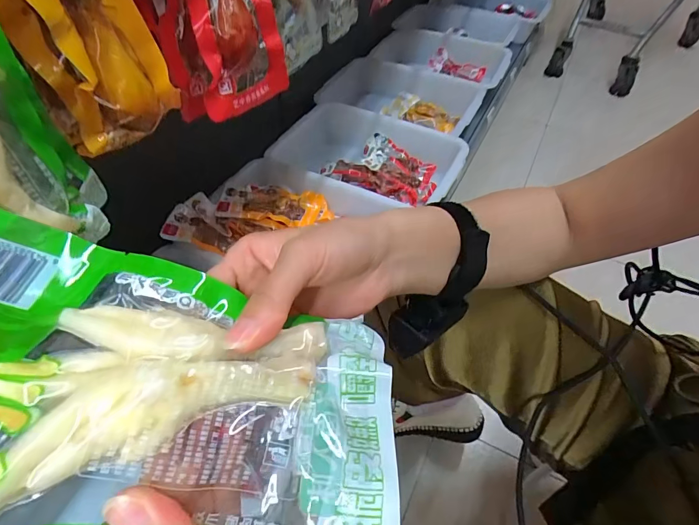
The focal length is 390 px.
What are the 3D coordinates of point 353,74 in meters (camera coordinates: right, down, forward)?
(0.012, -0.495, 1.030)

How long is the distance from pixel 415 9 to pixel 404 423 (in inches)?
52.16

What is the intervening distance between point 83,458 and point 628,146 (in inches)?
75.92

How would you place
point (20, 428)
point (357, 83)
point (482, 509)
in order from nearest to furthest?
point (20, 428) → point (482, 509) → point (357, 83)

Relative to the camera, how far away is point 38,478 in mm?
126

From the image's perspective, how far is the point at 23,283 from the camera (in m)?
0.17

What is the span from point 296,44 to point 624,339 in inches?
19.81

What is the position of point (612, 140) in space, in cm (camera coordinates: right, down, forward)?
(102.1, -47.2, 151.9)

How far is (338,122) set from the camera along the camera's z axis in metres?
0.91

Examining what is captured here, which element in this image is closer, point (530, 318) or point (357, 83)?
point (530, 318)

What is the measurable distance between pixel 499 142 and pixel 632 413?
3.875 feet

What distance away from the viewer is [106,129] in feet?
1.09

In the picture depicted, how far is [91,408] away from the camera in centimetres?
13.9

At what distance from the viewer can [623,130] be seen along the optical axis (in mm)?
1524

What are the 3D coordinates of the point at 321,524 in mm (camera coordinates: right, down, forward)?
(-11, 109, 163)

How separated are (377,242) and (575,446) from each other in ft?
1.14

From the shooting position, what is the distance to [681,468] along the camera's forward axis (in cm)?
32.0

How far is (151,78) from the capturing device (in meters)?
0.34

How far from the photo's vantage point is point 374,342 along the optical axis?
0.735 ft

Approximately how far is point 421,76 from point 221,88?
33.19 inches

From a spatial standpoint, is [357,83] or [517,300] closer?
[517,300]

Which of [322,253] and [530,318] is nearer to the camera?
[322,253]

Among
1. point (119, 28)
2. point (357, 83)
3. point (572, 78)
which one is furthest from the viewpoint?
point (572, 78)
